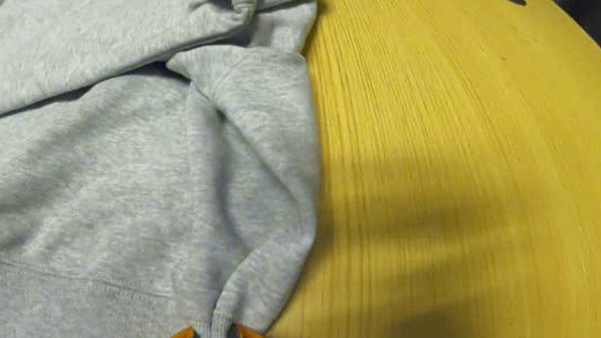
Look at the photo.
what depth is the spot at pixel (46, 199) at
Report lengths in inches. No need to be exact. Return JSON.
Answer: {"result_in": 6}
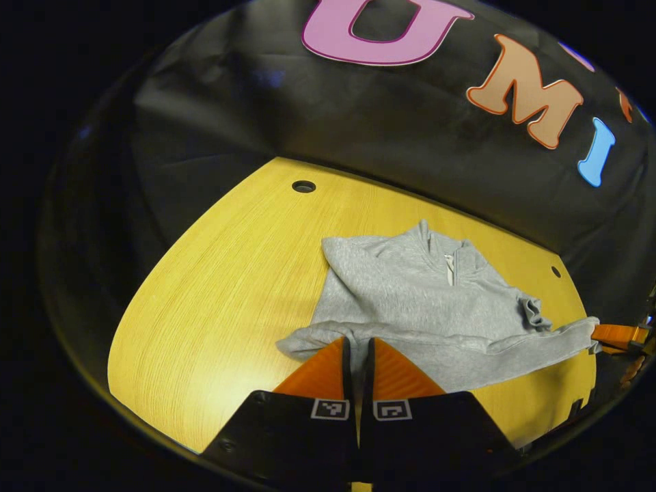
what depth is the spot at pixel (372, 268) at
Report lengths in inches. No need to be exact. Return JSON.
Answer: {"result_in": 11}
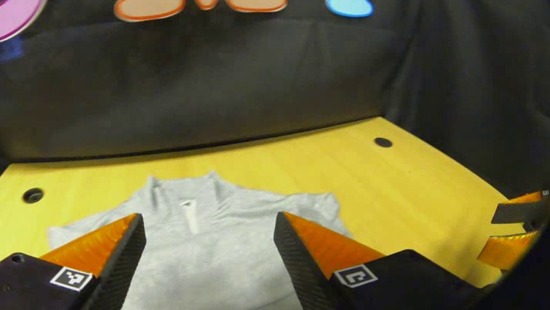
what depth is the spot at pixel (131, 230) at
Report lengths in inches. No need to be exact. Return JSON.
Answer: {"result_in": 4}
